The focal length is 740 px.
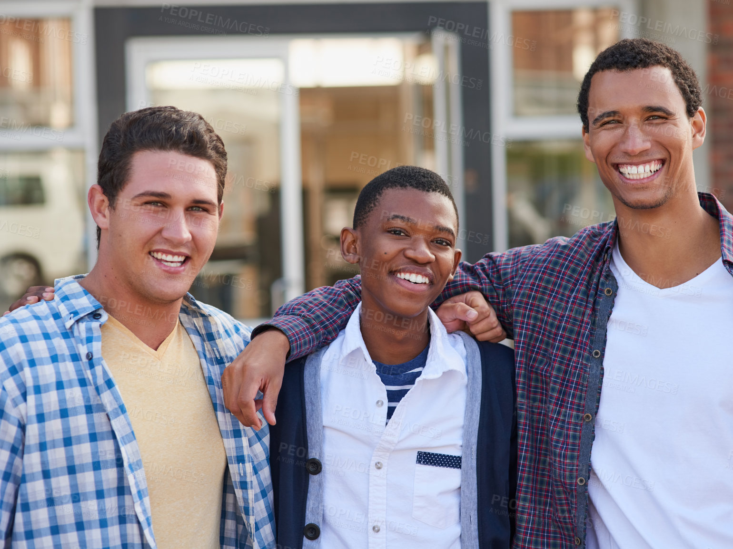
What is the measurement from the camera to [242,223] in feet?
16.9

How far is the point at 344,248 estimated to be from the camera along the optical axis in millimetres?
2258

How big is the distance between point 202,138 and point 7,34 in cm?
357

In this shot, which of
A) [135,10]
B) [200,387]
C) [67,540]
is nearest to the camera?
[67,540]

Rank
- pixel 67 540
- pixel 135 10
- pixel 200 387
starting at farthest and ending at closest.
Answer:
pixel 135 10
pixel 200 387
pixel 67 540

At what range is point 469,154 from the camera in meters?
4.84

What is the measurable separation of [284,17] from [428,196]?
10.0 feet

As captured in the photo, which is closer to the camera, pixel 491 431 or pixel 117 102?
pixel 491 431

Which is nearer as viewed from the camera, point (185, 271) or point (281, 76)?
point (185, 271)

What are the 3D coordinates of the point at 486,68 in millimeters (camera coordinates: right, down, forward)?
(780, -1343, 4817)

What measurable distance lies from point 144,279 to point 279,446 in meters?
0.59

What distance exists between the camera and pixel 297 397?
2069 millimetres

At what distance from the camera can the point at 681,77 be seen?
6.69ft

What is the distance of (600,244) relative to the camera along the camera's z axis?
2.14 meters

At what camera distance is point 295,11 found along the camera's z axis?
4752 mm

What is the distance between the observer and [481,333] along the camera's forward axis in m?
2.18

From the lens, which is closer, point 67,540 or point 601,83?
point 67,540

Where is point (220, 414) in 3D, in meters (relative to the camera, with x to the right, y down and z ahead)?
(-0.39, 0.37, 1.98)

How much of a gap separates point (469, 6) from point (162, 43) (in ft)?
6.52

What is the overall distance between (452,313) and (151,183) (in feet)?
3.04

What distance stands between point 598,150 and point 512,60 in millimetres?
3070

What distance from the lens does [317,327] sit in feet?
7.03

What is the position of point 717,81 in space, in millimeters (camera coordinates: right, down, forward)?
(2245, -1237, 4705)
